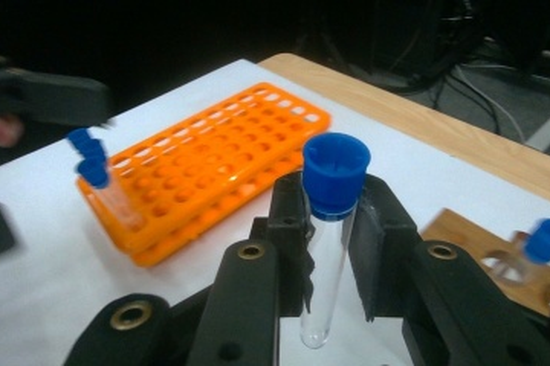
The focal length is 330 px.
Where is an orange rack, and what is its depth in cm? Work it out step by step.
Position in the image: (200, 166)
Endpoints: (106, 228), (303, 101)
Size in pixels = sqrt((303 - 106)**2 + (228 - 101)**2) = 234 px
True size ~ 23.9 cm
Distance from the camera = focal length * true size / size in pixels = 330 * 23.9 / 234 = 33.7 cm
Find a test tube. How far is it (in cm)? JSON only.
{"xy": [336, 154], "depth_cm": 7.0}
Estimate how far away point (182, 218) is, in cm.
28.1
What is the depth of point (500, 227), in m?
0.297
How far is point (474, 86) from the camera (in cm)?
163.4
